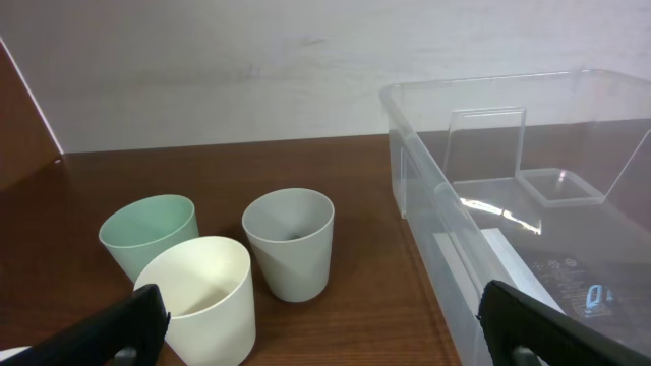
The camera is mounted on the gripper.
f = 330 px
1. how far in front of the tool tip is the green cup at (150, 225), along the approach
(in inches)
Approximately 7.9 in.
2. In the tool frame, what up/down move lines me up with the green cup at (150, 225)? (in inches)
Shift 4.2 in down.
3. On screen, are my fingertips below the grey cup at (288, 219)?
Yes.
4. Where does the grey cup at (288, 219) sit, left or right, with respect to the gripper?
I'd say left.
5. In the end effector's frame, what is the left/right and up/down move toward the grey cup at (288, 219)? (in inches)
You'd move 1.5 in to the left and 4.0 in down.
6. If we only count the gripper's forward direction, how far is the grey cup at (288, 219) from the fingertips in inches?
Around 8.0 in forward.
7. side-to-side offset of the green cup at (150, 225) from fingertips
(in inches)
About 6.8 in to the left.
